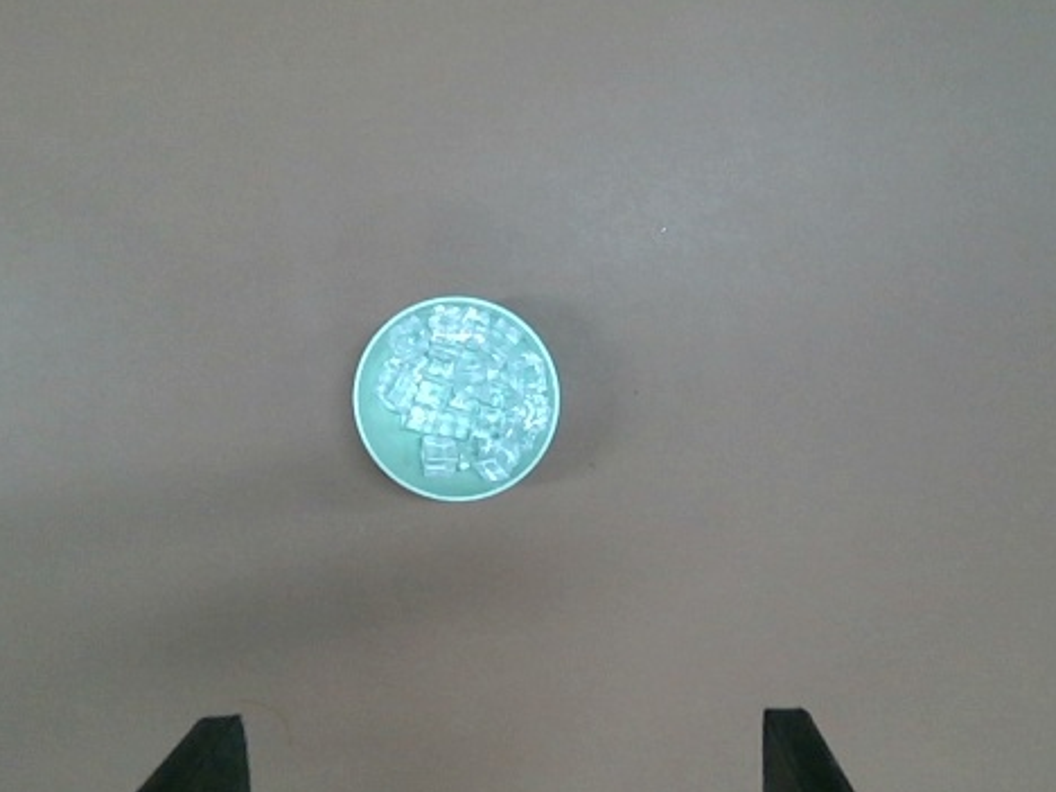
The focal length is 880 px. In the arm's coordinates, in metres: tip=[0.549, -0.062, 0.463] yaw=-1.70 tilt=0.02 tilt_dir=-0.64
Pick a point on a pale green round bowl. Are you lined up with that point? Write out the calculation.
Pale green round bowl: at (375, 427)
Going straight down, the gripper lands at: (535, 438)
Error right in the picture ≈ -0.106 m
Error up in the picture ≈ 0.009 m
Picture right, in the arm's axes = (cos(yaw), sin(yaw)) = (cos(-1.70), sin(-1.70)) = (-0.129, -0.992)
Picture up, in the arm's axes = (-sin(yaw), cos(yaw)) = (0.992, -0.129)
Move = error right × picture right + error up × picture up = -0.106 × (-0.129, -0.992) + 0.009 × (0.992, -0.129) = (0.023, 0.104) m
New position = tip + move = (0.549, -0.062) + (0.023, 0.104) = (0.572, 0.042) m
Distance to move = √(0.023² + 0.104²) = 0.107 m
Lined up (within 0.02 m)? 0.107 ≥ 0.02, so no
